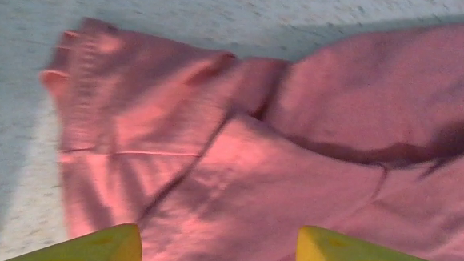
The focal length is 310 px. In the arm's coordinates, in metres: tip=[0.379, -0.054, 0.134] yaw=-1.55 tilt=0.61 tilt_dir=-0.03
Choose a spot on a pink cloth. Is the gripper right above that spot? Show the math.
Pink cloth: pixel (222, 178)
Where the gripper would land: (212, 204)
Error right in the picture ≈ 0.005 m
Error up in the picture ≈ 0.017 m
Picture right, in the arm's axes = (cos(yaw), sin(yaw)) = (cos(-1.55), sin(-1.55)) = (0.021, -1.000)
Picture up, in the arm's axes = (-sin(yaw), cos(yaw)) = (1.000, 0.021)
Move = error right × picture right + error up × picture up = 0.005 × (0.021, -1.000) + 0.017 × (1.000, 0.021) = (0.017, -0.005) m
Goal = tip + move = (0.379, -0.054) + (0.017, -0.005) = (0.396, -0.059) m
Distance to move = √(0.017² + (-0.005)²) = 0.018 m
Lined up (within 0.02 m)? 0.018 < 0.02, so yes
